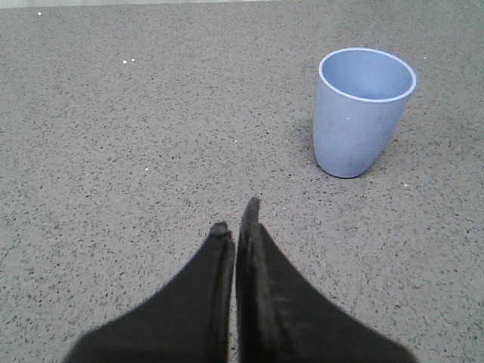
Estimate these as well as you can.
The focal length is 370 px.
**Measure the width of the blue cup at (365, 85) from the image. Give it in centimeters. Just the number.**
7.3

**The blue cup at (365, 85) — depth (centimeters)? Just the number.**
35.2

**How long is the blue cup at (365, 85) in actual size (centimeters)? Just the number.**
11.8

